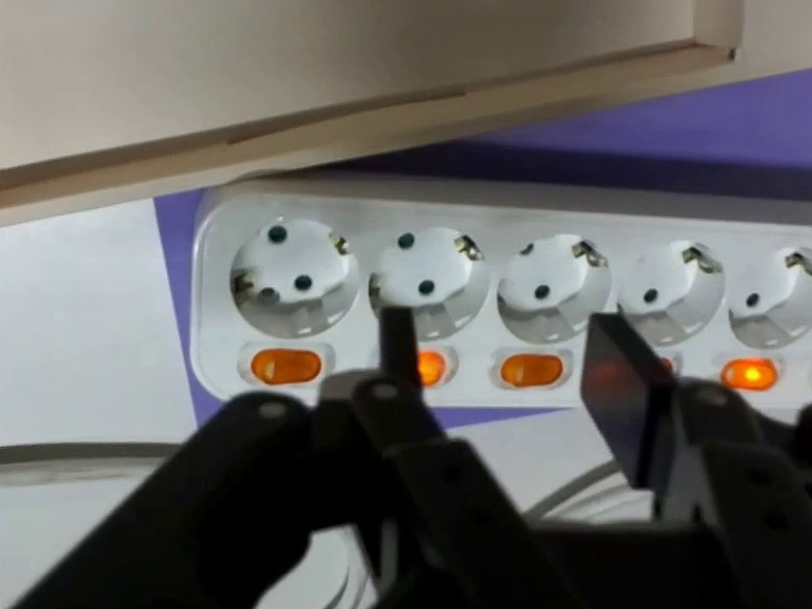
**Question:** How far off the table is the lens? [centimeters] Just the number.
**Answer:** 25.0

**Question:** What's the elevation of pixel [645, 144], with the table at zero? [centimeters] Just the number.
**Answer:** 0.0

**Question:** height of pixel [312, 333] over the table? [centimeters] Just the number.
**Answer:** 4.1

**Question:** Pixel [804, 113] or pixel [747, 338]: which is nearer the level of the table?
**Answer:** pixel [804, 113]

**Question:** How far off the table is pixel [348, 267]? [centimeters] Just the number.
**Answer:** 3.7

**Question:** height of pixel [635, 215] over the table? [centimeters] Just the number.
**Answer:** 4.2

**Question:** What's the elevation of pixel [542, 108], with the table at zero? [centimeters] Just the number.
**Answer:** 2.7

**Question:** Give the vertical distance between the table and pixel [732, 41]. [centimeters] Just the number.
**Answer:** 2.5

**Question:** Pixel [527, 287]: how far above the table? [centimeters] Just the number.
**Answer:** 2.7

